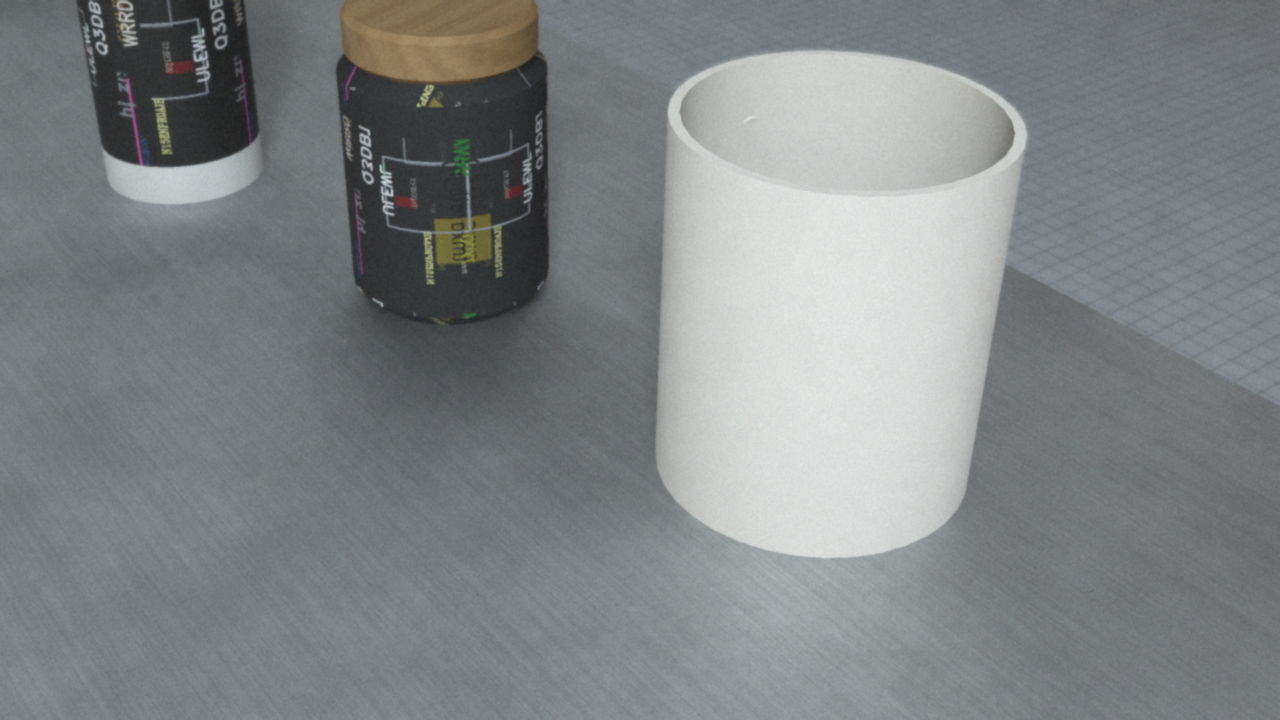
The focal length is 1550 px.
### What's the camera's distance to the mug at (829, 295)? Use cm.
36.8

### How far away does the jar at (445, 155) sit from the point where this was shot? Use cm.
46.7

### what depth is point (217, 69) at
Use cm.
55.6

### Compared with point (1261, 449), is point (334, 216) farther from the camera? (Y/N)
Y.

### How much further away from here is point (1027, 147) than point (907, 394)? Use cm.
177.7

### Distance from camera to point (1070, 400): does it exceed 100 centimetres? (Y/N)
N.

